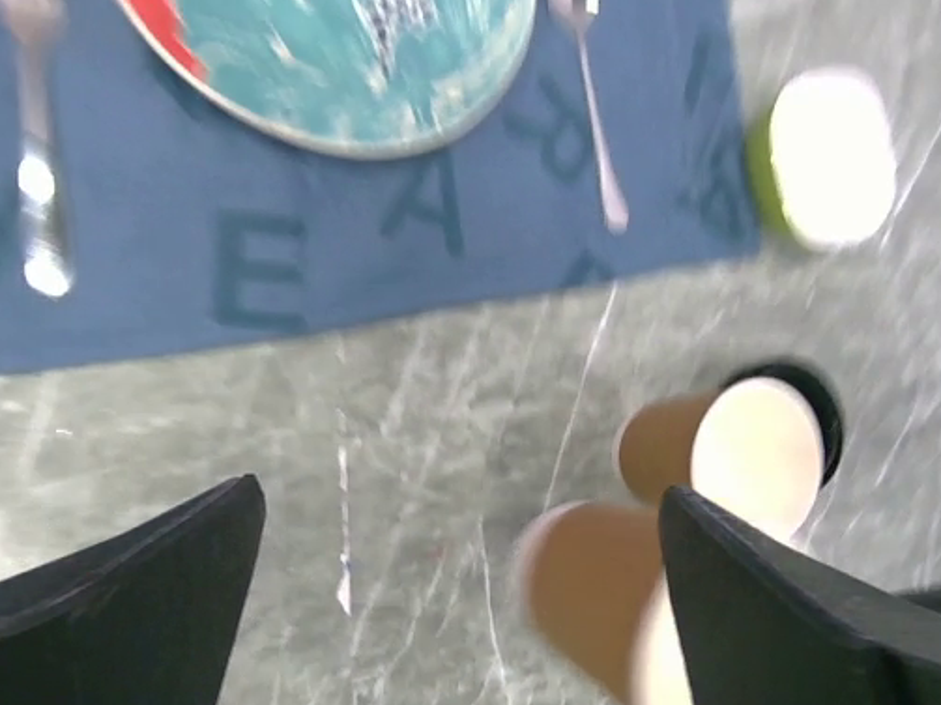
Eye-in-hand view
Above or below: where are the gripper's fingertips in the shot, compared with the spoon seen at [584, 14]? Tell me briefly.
In the shot, the gripper's fingertips are below the spoon seen at [584, 14].
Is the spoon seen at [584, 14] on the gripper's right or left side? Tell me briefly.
Going by the photo, right.
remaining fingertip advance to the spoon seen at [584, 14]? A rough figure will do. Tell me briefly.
37 centimeters or so.
